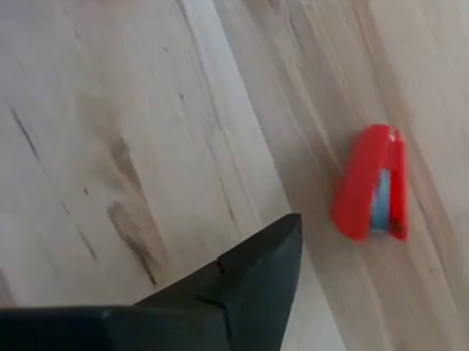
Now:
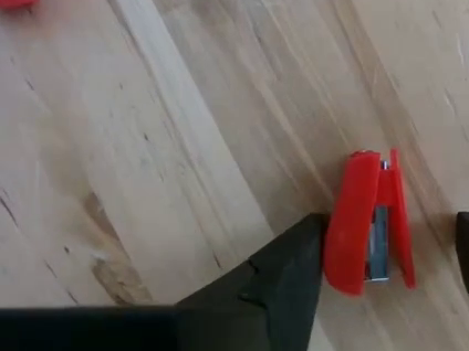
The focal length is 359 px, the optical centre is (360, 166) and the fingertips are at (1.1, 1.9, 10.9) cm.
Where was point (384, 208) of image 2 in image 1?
[388, 172]
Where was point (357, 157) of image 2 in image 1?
[369, 128]
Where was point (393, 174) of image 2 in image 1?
[398, 145]
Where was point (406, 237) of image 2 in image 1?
[404, 198]
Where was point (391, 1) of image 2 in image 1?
[401, 16]
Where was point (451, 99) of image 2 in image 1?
[441, 99]
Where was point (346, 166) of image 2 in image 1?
[357, 136]
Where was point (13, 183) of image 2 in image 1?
[40, 122]
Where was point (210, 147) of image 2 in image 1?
[238, 111]
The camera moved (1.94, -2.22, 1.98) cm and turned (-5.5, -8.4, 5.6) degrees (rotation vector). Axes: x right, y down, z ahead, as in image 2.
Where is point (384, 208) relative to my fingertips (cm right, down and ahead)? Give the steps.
In image 1: (388, 172)
Lens distortion: small
Corrected for the turn = (388, 172) rotated by (5.5, 8.4, -5.6) degrees = (441, 132)
Shift in y = 132 - 208 = -76 px
Pixels from centre = 132 - 166 = -34 px
Depth = (focal length × move down - pixels from centre × move ahead) / shift = (359 × (-2.22) - (-34) × 1.98) / (-76) = (-796.98 - (-67.32)) / (-76) = -729.66 / (-76) = 9.6 cm
Right of the camera = (x - centre x) × depth / focal length = (384 - 360) × 9.6 / 359 = 0.6 cm
Down from the camera = (y - centre y) × depth / focal length = (208 - 166) × 9.6 / 359 = 1.1 cm
From the fingertips = (right, down, depth) - fingertips = (0.6, 1.1, 9.6) - (1.1, 1.9, 10.9) = (-0.5, -0.8, -1.3) cm
Between the fingers? maybe
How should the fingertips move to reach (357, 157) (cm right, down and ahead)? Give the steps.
In image 1: (369, 128)
Lens distortion: small
Corrected for the turn = (369, 128) rotated by (5.5, 8.4, -5.6) degrees = (417, 89)
Shift in y = 89 - 157 = -68 px
Pixels from centre = 89 - 166 = -77 px
Depth = (focal length × move down - pixels from centre × move ahead) / shift = (359 × (-2.22) - (-77) × 1.98) / (-68) = (-796.98 - (-152.46)) / (-68) = -644.52 / (-68) = 9.5 cm
Right of the camera = (x - centre x) × depth / focal length = (357 - 360) × 9.5 / 359 = -0.1 cm
Down from the camera = (y - centre y) × depth / focal length = (157 - 166) × 9.5 / 359 = -0.2 cm
From the fingertips = (right, down, depth) - fingertips = (-0.1, -0.2, 9.5) - (1.1, 1.9, 10.9) = (-1.2, -2.1, -1.4) cm
Between the fingers? no
